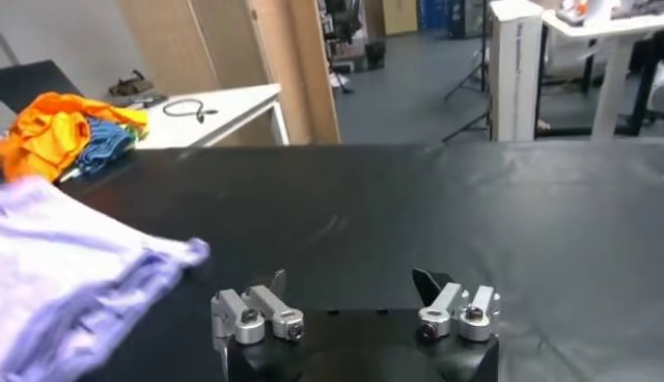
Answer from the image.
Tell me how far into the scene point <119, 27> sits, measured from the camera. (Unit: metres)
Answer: approx. 3.73 m
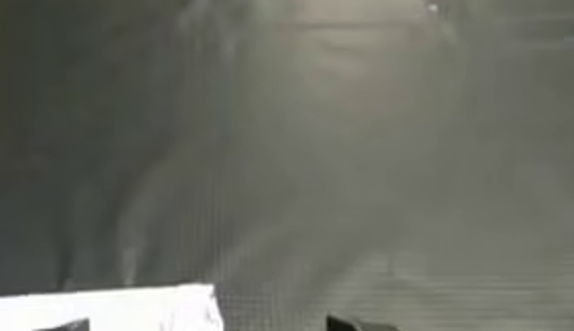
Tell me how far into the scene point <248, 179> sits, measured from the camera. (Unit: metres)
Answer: approx. 0.31 m
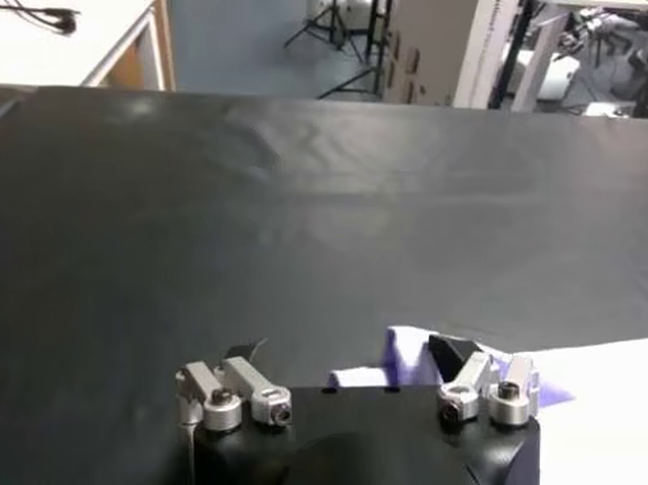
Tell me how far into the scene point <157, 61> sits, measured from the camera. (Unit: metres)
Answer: approx. 1.00 m
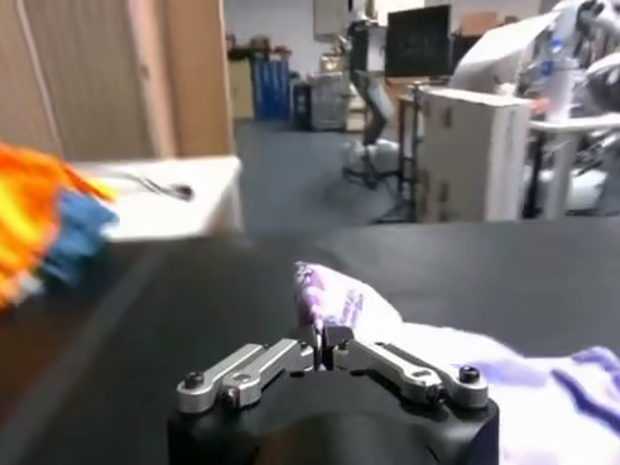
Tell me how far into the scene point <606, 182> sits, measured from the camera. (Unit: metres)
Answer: approx. 3.27 m
